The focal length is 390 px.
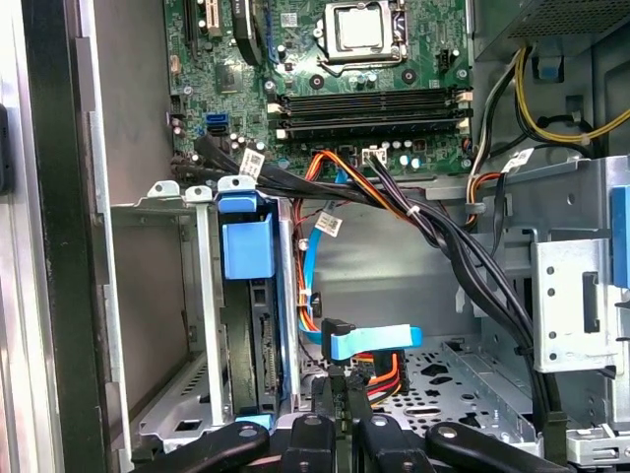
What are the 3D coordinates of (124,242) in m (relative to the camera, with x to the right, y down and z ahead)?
(-0.116, 0.001, 0.235)

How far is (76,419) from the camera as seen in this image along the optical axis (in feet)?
0.552

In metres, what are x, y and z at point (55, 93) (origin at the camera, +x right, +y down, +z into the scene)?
(-0.109, -0.062, 0.162)

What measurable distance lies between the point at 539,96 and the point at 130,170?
32.4 cm

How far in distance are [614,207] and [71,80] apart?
0.798 feet

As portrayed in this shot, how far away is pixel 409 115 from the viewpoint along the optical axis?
309 millimetres

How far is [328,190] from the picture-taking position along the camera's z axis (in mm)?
260

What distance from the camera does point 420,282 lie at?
34.0cm

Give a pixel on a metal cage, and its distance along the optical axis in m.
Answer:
(205,297), 0.185 m

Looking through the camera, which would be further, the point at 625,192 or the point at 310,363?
the point at 310,363

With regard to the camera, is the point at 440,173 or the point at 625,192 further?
the point at 440,173

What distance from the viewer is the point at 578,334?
178mm

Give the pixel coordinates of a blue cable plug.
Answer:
(369,343)

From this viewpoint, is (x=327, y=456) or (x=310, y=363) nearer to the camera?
(x=327, y=456)

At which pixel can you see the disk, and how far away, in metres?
(258,336), 0.188 metres

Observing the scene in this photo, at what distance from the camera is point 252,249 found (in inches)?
7.13

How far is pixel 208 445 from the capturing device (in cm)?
10.1

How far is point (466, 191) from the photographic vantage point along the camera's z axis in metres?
0.322

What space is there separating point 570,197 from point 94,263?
23.5cm

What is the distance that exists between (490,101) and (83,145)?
28.8cm
